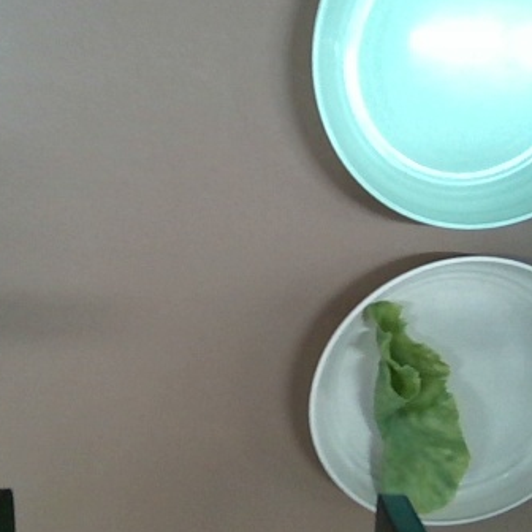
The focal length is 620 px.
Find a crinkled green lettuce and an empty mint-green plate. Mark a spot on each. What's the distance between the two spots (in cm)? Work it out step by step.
Crinkled green lettuce: at (417, 414), depth ~ 40.3 cm
Empty mint-green plate: at (491, 41), depth ~ 35.4 cm
Offset in the image plane ~ 22.7 cm
Depth offset = 40.3 - 35.4 = 4.9 cm
Total distance = sqrt(offset in the image plane**2 + depth offset**2) = sqrt(22.7**2 + 4.9**2) = 23.2 cm
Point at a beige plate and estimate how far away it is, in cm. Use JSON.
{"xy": [531, 372], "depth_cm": 42.2}
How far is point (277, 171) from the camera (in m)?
0.381
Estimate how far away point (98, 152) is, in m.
0.373
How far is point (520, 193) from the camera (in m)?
0.370
